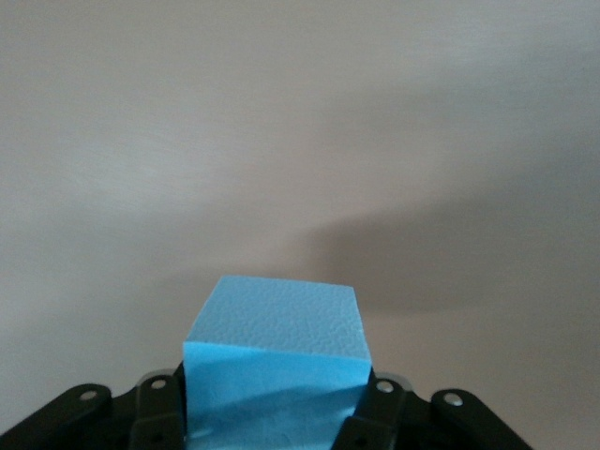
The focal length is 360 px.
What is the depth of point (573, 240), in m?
0.22
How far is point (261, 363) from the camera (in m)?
0.11
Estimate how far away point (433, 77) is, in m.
0.21
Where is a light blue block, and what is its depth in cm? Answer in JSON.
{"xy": [277, 358], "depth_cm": 11.1}
